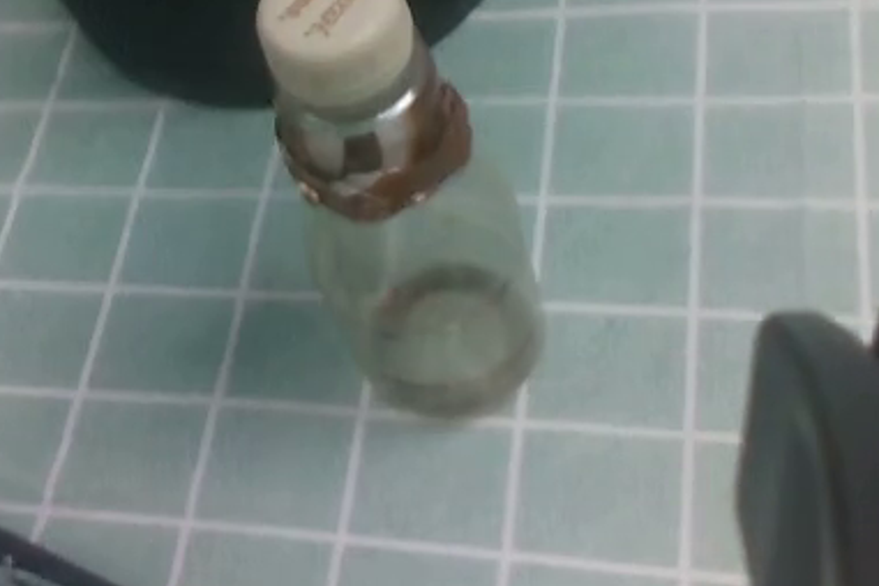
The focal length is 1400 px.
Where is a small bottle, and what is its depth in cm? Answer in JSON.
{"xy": [395, 229], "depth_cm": 33.5}
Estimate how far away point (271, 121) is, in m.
0.511
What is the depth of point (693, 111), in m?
0.461
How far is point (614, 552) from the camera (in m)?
0.383
